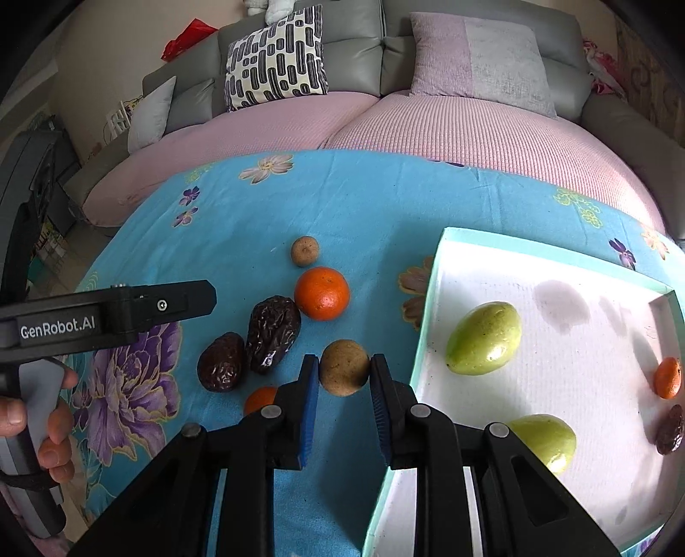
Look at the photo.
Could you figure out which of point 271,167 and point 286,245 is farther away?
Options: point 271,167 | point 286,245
point 271,167
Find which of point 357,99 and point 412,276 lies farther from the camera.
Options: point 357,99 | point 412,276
point 357,99
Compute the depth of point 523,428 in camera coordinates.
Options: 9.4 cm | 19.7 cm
9.4 cm
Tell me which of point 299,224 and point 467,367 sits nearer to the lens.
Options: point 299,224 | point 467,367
point 467,367
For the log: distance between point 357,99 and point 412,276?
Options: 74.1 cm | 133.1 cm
74.1 cm
